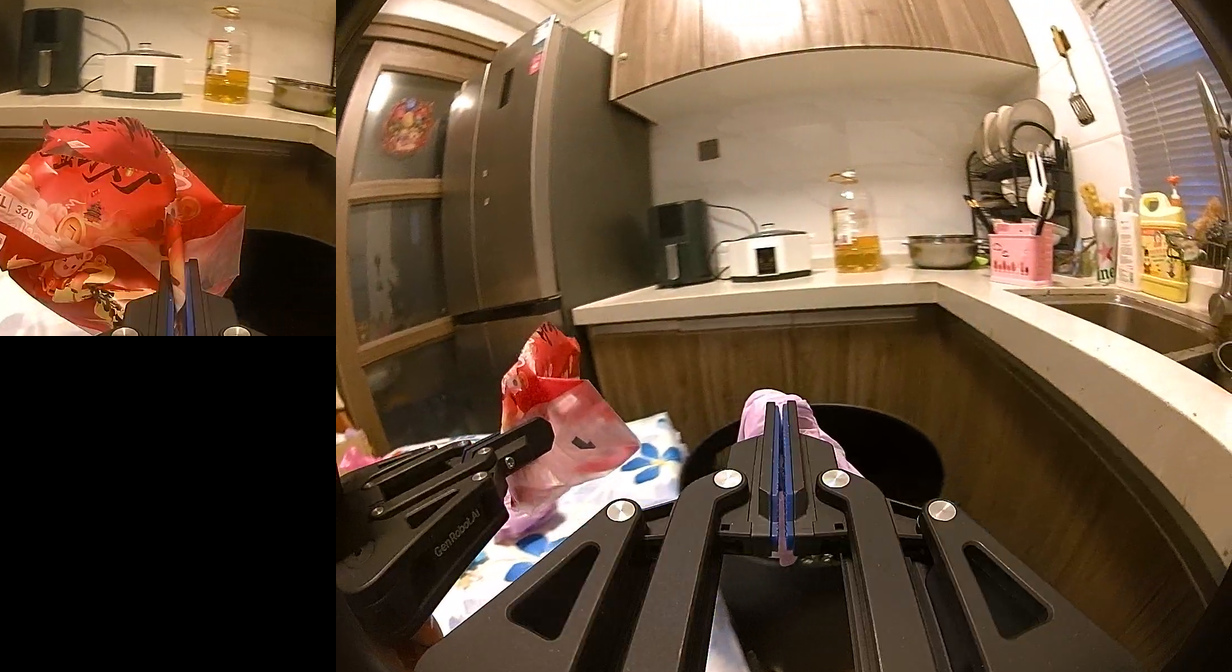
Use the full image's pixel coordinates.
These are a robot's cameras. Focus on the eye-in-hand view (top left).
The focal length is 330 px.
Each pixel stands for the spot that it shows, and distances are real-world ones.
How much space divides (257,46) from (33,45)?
0.84 m

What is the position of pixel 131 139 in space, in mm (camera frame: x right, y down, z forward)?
(-17, -13, 150)

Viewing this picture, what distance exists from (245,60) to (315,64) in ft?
1.36

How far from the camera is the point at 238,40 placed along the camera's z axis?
1025mm

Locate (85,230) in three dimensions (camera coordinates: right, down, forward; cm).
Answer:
(-3.6, 2.7, 13.7)

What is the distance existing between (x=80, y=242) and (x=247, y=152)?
696 millimetres

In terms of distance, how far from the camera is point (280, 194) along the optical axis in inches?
32.40

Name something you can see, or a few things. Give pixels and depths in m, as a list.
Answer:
- floral-clothed worktop [33, 313]: 0.319 m
- crumpled red plastic bag [107, 217]: 0.137 m

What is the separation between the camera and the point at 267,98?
1.29 meters

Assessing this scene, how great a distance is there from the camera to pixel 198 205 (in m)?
0.13

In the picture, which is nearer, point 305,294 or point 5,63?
point 305,294

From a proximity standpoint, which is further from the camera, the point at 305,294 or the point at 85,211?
the point at 305,294

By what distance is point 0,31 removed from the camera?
3.295 ft

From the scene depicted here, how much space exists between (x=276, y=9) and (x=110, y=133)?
1.30 meters

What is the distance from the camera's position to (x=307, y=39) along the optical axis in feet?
4.01

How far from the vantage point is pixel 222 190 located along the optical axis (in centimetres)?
81.6

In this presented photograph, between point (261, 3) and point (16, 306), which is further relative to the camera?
point (261, 3)

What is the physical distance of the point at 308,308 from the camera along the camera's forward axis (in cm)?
36.2
